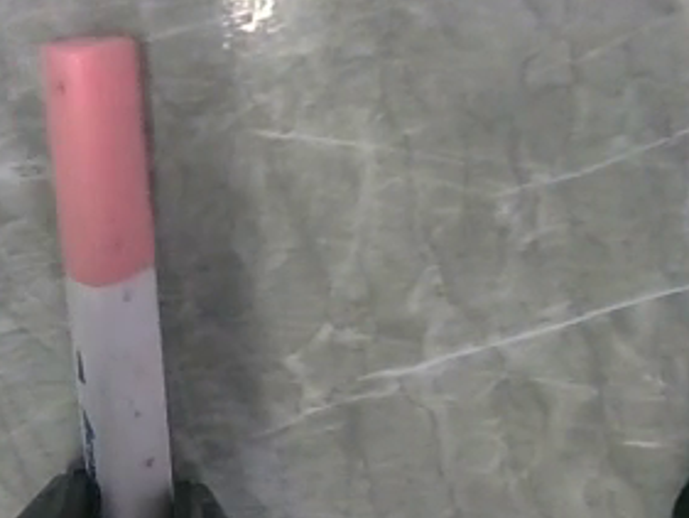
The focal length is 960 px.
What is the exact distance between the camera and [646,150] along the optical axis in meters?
0.147

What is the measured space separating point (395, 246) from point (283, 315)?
0.019m

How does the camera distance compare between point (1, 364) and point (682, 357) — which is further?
point (682, 357)

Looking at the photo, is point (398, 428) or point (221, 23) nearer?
point (221, 23)

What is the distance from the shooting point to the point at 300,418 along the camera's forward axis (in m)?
0.148

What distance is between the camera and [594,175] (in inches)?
5.78

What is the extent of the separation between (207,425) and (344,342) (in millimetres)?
24

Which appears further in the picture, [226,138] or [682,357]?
[682,357]

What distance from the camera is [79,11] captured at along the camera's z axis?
0.124m

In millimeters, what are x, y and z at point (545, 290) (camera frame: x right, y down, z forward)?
(29, 5, 151)

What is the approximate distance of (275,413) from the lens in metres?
0.147

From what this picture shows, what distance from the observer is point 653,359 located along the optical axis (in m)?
0.158

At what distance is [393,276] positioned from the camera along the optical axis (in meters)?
0.145

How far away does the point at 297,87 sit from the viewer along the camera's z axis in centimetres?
13.3

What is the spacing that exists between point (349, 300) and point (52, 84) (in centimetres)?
5.2

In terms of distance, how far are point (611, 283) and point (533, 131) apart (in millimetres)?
27

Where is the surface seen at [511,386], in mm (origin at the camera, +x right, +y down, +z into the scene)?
(25, 20, 154)

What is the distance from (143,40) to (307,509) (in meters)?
0.076

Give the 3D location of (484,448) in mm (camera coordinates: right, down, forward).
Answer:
(22, 30, 157)

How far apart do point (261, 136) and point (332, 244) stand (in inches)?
0.74

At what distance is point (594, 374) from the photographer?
0.514 feet
